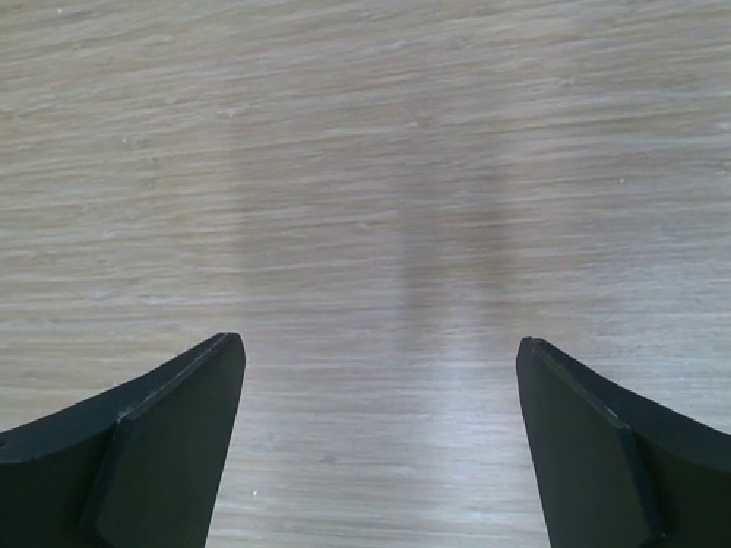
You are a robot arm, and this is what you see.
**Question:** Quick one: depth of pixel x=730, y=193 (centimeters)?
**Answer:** 25.0 cm.

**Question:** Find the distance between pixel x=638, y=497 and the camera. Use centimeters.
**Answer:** 7.6 cm.

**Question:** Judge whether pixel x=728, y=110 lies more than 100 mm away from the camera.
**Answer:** Yep.

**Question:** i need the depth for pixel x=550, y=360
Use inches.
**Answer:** 4.7 in.

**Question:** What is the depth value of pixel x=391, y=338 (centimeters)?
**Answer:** 29.7 cm.

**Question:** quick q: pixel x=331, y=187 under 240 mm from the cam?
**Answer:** Nope.

